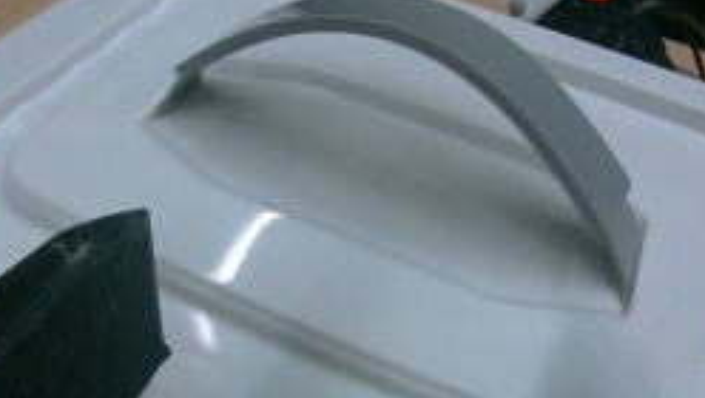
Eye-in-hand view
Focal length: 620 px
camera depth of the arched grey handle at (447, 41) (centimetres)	13.7
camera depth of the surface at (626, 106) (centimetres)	19.1
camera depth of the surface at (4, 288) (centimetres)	6.8
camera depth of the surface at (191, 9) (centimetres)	20.7
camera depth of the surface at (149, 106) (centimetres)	17.1
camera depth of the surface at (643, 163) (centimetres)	17.4
